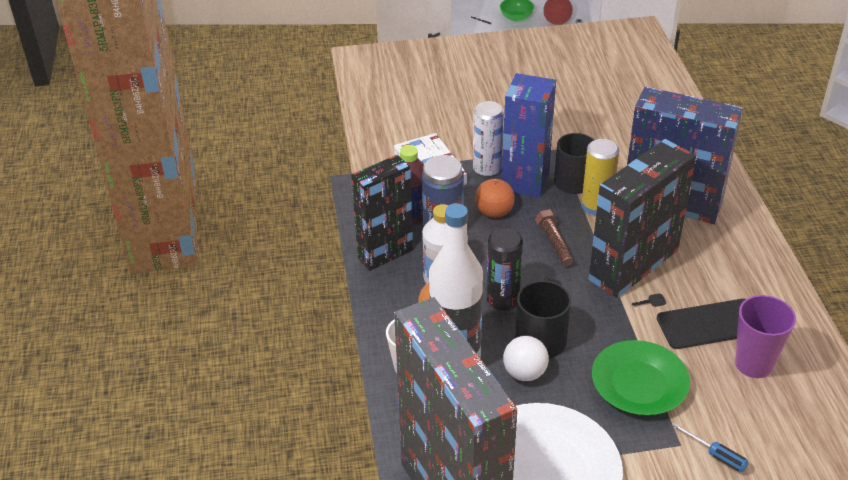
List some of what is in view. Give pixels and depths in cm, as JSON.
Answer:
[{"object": "plate", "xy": [641, 377], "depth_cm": 165.5}, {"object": "box", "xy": [449, 402], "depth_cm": 126.3}]

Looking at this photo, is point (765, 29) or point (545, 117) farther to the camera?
point (765, 29)

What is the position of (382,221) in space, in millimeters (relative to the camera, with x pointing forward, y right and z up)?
(1784, -67, 30)

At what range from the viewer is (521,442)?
157.1 centimetres

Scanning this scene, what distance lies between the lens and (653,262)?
1811 mm

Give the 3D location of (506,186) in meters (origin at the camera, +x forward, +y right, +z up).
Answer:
(1.901, 0.141, 0.092)

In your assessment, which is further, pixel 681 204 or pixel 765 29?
pixel 765 29

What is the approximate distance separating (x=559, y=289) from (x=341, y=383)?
1232 mm

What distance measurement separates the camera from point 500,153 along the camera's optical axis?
6.519 ft

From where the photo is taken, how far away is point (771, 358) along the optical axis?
1.620 m

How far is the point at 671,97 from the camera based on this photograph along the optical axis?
1.831m

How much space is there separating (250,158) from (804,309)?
6.907ft

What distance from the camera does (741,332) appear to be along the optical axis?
5.291 ft

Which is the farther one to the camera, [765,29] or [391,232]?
[765,29]

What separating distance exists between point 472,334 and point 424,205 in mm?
313

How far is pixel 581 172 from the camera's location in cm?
194.0

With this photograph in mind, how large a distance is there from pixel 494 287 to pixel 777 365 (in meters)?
0.442

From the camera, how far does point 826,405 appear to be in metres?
1.616
